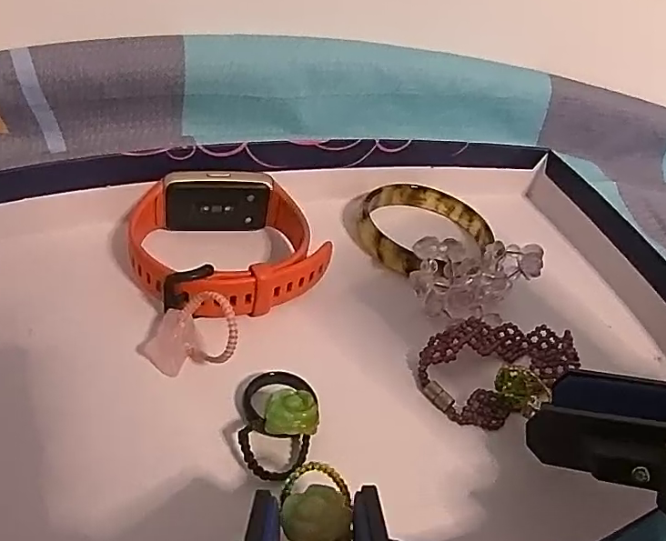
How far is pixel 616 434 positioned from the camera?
134 millimetres

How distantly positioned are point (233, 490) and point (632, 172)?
437mm

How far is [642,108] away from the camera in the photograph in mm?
418

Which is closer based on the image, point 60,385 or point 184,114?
point 60,385

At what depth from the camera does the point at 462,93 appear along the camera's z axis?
1.145 ft

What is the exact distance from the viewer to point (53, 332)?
0.542 feet

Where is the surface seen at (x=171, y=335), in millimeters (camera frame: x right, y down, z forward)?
(-49, 19, 165)

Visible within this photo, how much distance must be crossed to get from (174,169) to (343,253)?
0.075 metres

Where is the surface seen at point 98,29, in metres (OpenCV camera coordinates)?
(-0.124, -0.137, 0.268)

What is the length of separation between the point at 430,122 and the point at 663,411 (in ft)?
0.826

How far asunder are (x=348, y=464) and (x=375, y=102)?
241 millimetres

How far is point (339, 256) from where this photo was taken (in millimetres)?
222

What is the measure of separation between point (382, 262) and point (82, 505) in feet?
0.471

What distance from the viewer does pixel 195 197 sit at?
20.8 centimetres

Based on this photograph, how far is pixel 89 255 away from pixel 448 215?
161 mm

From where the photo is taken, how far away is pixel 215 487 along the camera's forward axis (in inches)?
5.40

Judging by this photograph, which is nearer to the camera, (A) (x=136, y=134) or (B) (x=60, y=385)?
(B) (x=60, y=385)

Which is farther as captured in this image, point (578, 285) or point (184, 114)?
point (184, 114)

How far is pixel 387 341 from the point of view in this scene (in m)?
0.191

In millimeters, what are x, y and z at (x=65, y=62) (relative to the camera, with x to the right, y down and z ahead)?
(-136, -115, 256)

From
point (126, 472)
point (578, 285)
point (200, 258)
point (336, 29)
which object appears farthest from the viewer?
point (336, 29)

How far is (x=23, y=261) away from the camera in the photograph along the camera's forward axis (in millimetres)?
187

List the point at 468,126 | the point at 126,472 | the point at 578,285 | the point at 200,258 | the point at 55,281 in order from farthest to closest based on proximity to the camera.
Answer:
the point at 468,126 → the point at 578,285 → the point at 200,258 → the point at 55,281 → the point at 126,472
